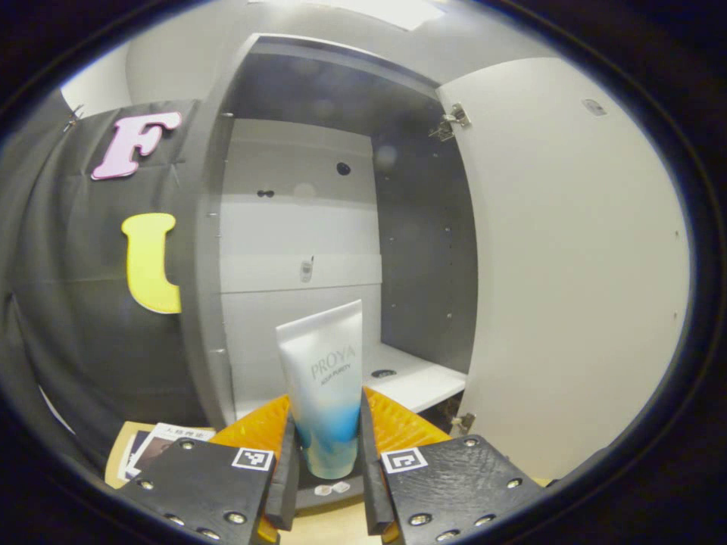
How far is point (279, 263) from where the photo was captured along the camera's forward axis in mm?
542

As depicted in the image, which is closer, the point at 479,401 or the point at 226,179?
the point at 479,401

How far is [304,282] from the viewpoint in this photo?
22.54 inches

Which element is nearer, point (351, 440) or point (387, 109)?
point (351, 440)

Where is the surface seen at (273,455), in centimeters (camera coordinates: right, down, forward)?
(-3.1, 8.1, 6.3)

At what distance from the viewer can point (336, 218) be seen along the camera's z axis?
63.3cm

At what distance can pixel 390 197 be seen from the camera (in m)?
0.669

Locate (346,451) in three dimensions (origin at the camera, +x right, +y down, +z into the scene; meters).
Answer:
(-0.005, 0.115, 0.101)

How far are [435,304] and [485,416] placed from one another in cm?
31.2

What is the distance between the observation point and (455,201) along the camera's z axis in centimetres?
47.7

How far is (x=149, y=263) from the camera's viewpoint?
0.367 m

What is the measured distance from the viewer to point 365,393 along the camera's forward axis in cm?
12.7

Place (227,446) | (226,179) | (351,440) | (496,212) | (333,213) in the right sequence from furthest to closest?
(333,213), (226,179), (496,212), (351,440), (227,446)

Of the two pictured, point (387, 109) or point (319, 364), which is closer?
point (319, 364)

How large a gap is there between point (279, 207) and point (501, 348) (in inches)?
23.46

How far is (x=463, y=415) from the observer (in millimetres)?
408

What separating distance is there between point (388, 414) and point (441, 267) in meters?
0.453

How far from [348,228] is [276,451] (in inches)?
24.45

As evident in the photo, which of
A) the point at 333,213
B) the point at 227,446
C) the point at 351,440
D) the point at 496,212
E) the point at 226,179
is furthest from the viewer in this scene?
the point at 333,213

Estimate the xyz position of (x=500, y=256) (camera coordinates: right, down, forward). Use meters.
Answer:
(0.248, -0.032, 0.384)

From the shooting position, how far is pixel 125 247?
1.095ft

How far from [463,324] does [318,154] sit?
24.66 inches

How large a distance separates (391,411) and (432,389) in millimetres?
370
